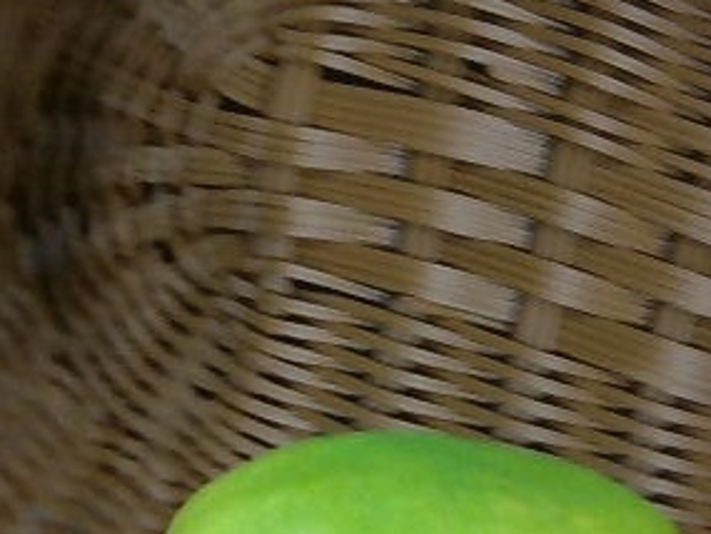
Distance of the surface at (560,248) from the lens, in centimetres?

26.0

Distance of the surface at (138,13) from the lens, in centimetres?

24.4

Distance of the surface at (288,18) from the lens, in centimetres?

24.5

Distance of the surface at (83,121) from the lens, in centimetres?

24.8

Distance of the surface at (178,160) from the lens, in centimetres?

25.0

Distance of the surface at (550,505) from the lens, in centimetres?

15.1

